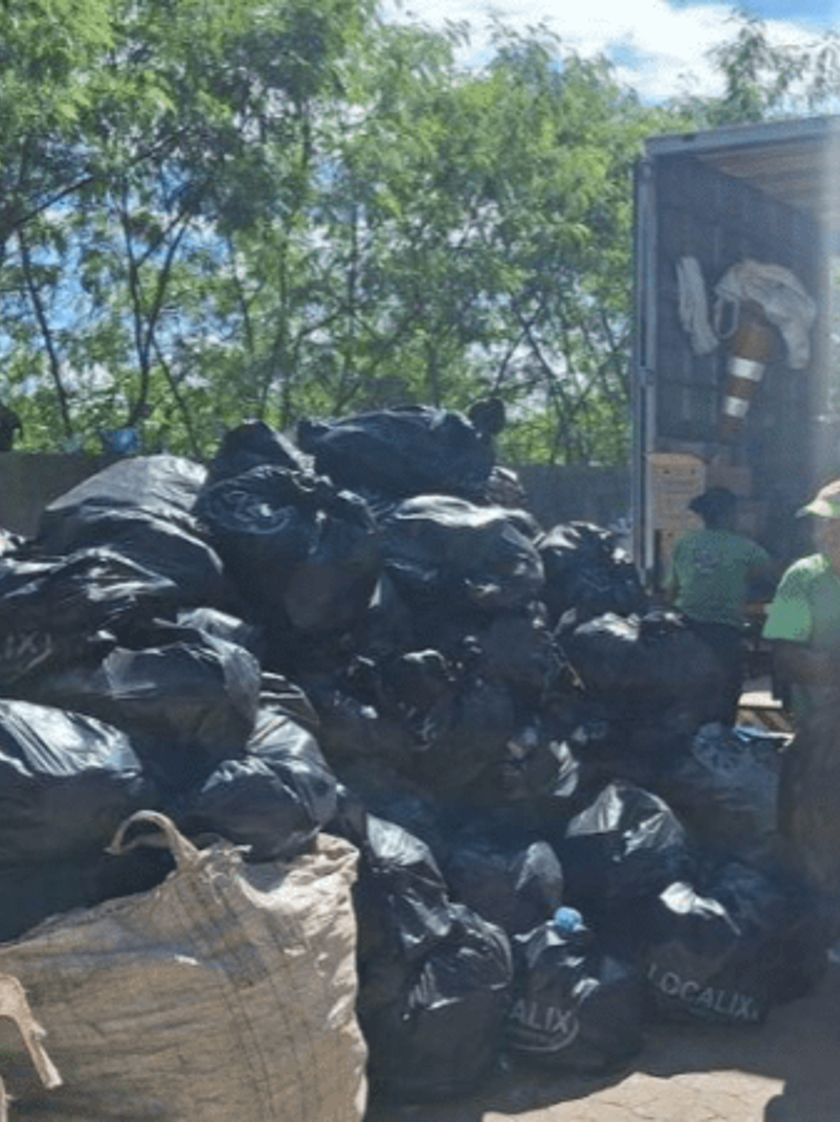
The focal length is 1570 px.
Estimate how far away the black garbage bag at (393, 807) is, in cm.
431.2
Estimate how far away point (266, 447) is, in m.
5.066
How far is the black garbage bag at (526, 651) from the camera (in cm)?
485.5
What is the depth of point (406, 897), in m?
3.809
